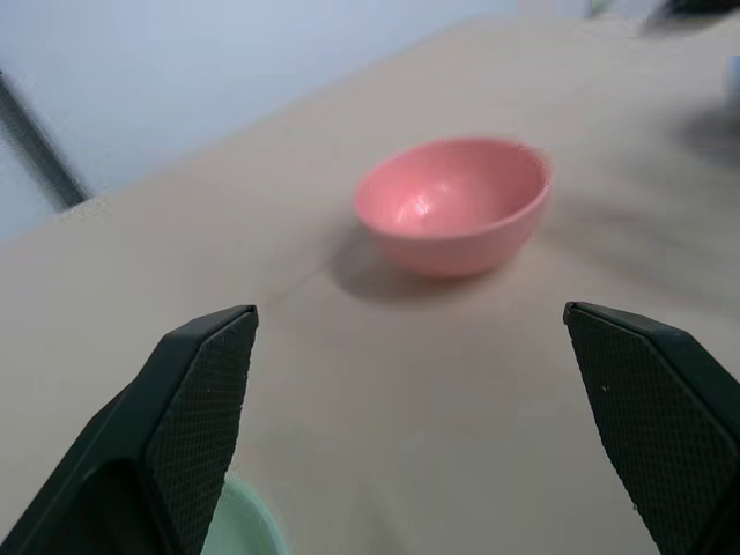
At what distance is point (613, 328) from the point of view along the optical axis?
82 mm

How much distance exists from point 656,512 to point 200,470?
2.81 inches

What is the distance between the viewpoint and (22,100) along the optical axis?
2.171 ft

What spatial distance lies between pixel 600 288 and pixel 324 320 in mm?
174

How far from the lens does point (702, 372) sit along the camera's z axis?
0.066m

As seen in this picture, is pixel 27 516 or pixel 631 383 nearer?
pixel 27 516

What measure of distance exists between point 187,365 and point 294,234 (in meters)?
0.340

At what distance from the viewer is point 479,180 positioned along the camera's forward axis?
34.1cm

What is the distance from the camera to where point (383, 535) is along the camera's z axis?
19.6 cm

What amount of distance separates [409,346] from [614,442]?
0.191 meters

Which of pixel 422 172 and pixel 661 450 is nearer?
pixel 661 450

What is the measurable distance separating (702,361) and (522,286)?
0.225 metres

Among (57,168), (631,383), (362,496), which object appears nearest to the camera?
(631,383)

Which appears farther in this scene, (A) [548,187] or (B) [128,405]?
(A) [548,187]

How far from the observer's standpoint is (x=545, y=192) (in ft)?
0.895

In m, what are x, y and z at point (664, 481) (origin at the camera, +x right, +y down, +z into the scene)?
(0.045, 0.031, 0.069)

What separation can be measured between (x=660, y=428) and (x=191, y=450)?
0.233ft

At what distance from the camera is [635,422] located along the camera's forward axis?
0.076 m

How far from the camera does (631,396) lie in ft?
0.253

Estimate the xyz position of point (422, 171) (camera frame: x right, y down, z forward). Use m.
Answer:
(0.041, -0.084, 0.355)

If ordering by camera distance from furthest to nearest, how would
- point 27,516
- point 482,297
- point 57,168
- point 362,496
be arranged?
point 57,168 → point 482,297 → point 362,496 → point 27,516

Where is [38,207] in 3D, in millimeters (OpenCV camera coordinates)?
(-530, -115, 718)

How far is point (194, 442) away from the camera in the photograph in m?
0.067
